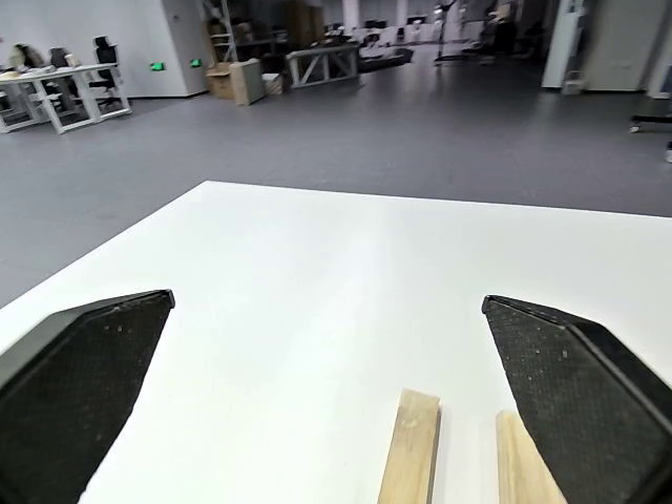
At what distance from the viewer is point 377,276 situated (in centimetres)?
34.3

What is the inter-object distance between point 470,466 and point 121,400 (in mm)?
196

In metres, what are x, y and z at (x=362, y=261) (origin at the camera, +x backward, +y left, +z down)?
(-0.366, -0.031, -0.015)

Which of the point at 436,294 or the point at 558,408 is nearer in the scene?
the point at 558,408

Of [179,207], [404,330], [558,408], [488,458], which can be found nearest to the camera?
[558,408]

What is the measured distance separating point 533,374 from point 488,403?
0.173 meters

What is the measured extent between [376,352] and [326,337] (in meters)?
0.046

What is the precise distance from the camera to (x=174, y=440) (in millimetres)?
217

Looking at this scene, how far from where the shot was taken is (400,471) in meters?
0.182

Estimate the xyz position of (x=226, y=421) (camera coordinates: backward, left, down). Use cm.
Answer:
(-22.6, 7.7, 10.3)

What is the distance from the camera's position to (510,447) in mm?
188

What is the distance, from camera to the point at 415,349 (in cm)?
26.4

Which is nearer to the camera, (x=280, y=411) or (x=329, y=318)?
(x=280, y=411)

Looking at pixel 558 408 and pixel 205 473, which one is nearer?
pixel 558 408

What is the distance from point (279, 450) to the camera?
20.7cm

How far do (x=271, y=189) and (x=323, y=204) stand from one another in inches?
4.51

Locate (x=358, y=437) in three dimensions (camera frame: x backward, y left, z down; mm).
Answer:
(-210, -15, 107)

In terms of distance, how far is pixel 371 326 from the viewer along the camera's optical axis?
287 mm

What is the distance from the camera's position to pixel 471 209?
0.448 metres

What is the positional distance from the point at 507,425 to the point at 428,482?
6.3 centimetres

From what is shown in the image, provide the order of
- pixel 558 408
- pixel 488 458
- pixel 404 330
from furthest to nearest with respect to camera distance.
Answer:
pixel 404 330
pixel 488 458
pixel 558 408

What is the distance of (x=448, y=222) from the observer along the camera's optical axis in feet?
1.388
